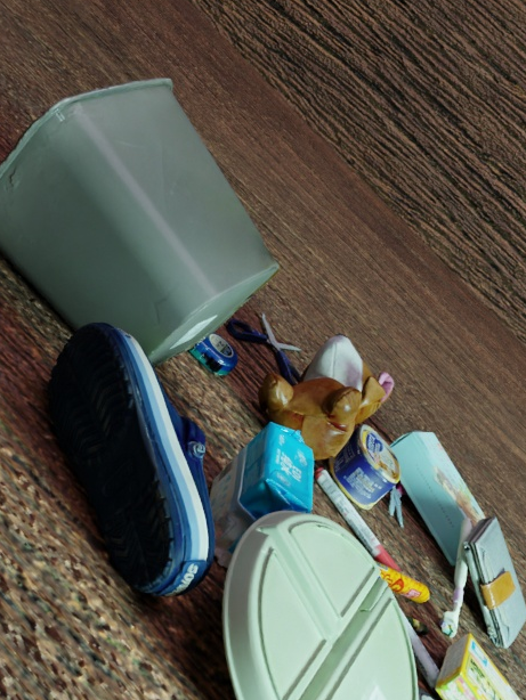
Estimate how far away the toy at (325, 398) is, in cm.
120.1
